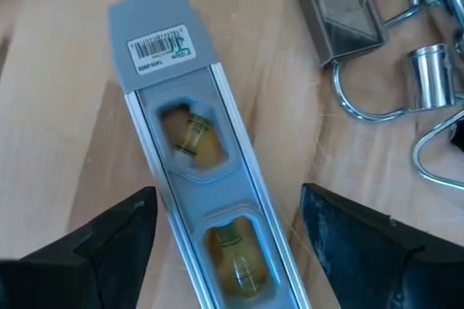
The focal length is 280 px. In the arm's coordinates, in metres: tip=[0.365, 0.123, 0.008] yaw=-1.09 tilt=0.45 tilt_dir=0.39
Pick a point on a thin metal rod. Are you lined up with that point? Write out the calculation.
Thin metal rod: at (443, 125)
Going straight down, the gripper lands at: (227, 202)
Offset right in the image ≈ 0.097 m
Offset up in the image ≈ 0.033 m
Image right, in the arm's axes = (cos(yaw), sin(yaw)) = (cos(-1.09), sin(-1.09)) = (0.462, -0.887)
Image up, in the arm's axes = (-sin(yaw), cos(yaw)) = (0.887, 0.462)
Move = offset right * image right + offset up * image up = 0.097 * (0.462, -0.887) + 0.033 * (0.887, 0.462) = (0.074, -0.071) m
Target = tip + move = (0.365, 0.123) + (0.074, -0.071) = (0.439, 0.052) m
Length of the move = sqrt(0.074^2 + (-0.071)^2) = 0.103 m
Lined up (within 0.02 m)? 0.103 >= 0.02, so no
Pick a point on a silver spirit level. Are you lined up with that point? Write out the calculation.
Silver spirit level: at (245, 277)
Going straight down, the gripper lands at: (227, 202)
Offset right in the image ≈ 0.005 m
Offset up in the image ≈ -0.027 m
Image right, in the arm's axes = (cos(yaw), sin(yaw)) = (cos(-1.09), sin(-1.09)) = (0.462, -0.887)
Image up, in the arm's axes = (-sin(yaw), cos(yaw)) = (0.887, 0.462)
Move = offset right * image right + offset up * image up = 0.005 * (0.462, -0.887) + (-0.027) * (0.887, 0.462) = (-0.022, -0.017) m
Target = tip + move = (0.365, 0.123) + (-0.022, -0.017) = (0.343, 0.106) m
Length of the move = sqrt((-0.022)^2 + (-0.017)^2) = 0.028 m
Lined up (within 0.02 m)? 0.028 >= 0.02, so no
